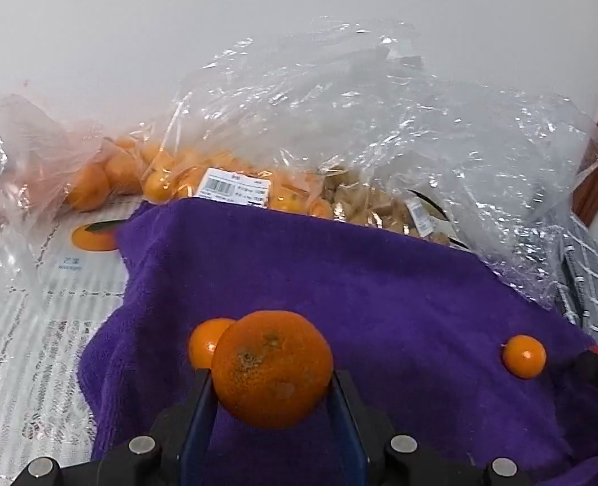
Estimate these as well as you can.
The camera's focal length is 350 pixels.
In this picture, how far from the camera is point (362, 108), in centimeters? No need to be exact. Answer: Close to 32 centimeters.
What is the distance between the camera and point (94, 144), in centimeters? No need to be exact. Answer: Roughly 25 centimeters.
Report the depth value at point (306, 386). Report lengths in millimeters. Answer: It's about 98 millimeters away.
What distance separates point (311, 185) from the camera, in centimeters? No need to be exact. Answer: About 30 centimeters from the camera.
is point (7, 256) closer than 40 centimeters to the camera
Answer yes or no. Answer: Yes
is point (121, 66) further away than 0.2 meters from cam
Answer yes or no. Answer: Yes
